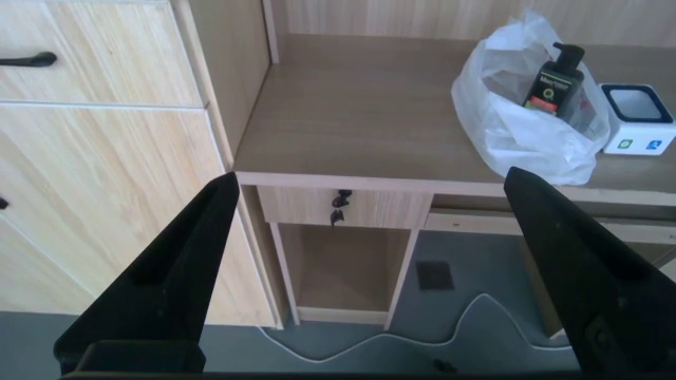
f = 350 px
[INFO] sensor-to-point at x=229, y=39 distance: 18.1 inches.
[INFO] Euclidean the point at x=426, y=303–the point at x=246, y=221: 26.4 inches.
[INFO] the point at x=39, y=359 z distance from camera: 36.3 inches.
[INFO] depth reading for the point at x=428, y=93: 24.6 inches.
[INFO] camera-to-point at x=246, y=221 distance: 23.3 inches.
